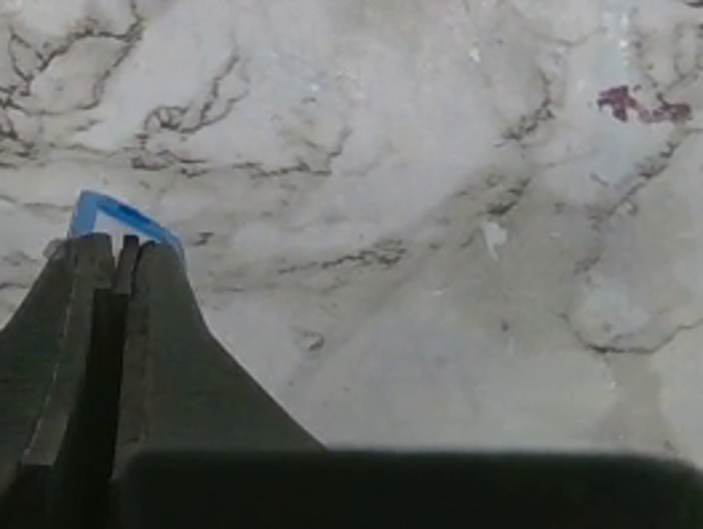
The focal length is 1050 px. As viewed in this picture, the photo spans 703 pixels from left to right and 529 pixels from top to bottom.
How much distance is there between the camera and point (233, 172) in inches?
9.66

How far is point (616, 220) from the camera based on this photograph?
276 millimetres

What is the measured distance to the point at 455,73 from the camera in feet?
0.85

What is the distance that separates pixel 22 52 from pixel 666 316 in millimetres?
173

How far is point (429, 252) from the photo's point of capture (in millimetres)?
262

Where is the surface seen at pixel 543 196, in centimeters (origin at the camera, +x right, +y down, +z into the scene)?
(4.6, -1.7, 27.0)

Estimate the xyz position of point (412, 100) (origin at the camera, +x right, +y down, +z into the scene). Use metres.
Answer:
(0.014, -0.040, 0.257)

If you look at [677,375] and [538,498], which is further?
[677,375]

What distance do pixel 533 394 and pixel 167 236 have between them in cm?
10.0

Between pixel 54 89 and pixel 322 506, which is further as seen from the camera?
pixel 54 89

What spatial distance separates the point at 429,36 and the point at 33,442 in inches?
7.72

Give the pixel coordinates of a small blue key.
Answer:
(121, 217)

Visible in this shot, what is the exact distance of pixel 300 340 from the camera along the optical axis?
25.5cm

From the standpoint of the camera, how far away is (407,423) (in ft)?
0.87

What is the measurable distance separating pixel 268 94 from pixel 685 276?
11.7 centimetres

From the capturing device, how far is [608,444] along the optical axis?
28.3cm

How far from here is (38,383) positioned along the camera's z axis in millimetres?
90

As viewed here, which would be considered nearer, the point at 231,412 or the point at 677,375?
the point at 231,412
